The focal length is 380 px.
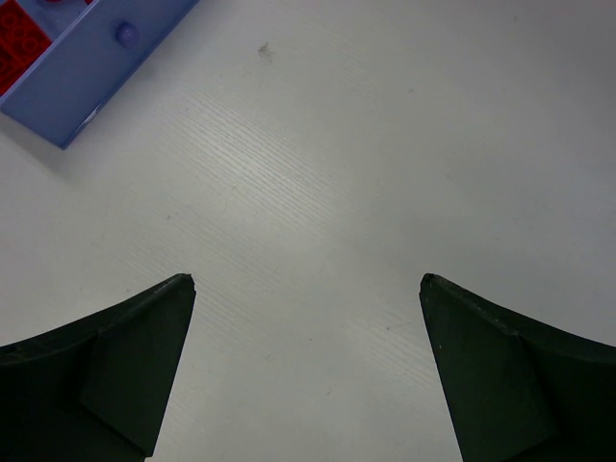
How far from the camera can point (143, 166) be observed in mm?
332

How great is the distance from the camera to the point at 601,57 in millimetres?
350

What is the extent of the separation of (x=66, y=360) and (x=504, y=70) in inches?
15.71

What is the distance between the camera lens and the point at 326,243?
0.32 metres

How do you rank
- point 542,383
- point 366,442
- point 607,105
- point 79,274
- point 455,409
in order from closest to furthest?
point 542,383 < point 455,409 < point 366,442 < point 79,274 < point 607,105

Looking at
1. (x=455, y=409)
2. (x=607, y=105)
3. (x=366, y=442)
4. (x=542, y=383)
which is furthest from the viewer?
(x=607, y=105)

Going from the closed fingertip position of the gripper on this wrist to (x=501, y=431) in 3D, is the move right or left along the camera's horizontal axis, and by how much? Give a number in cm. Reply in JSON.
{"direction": "right", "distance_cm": 4.5}

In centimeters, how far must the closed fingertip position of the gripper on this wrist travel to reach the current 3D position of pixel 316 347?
17.0

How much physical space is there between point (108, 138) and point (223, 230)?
13.7 centimetres

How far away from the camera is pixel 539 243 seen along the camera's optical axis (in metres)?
0.32

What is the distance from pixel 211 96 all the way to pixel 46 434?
12.63 inches

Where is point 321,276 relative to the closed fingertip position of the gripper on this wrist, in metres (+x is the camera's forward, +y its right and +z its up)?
(0.164, 0.014, -0.018)

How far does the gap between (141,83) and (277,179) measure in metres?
0.16

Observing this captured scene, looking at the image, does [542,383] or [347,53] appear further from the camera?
[347,53]

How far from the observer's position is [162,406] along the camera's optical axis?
120mm

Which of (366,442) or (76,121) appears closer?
(366,442)

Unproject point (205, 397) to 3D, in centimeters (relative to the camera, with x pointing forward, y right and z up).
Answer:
(29.5, -7.7, -13.2)

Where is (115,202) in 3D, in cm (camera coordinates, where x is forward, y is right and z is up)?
(32.6, -16.4, 2.3)

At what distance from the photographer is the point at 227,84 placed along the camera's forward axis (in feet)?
1.14

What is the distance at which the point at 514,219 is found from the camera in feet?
1.05

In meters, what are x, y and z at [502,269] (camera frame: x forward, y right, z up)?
(0.313, 0.164, -0.033)

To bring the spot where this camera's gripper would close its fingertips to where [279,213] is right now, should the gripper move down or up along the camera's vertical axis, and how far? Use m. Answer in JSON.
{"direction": "up", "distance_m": 0.035}

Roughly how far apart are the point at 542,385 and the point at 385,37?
0.36 meters

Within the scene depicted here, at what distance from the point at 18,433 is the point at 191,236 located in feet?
0.86

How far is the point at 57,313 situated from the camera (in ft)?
1.01

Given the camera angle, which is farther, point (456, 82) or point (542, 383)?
point (456, 82)

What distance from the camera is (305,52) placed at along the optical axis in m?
0.35
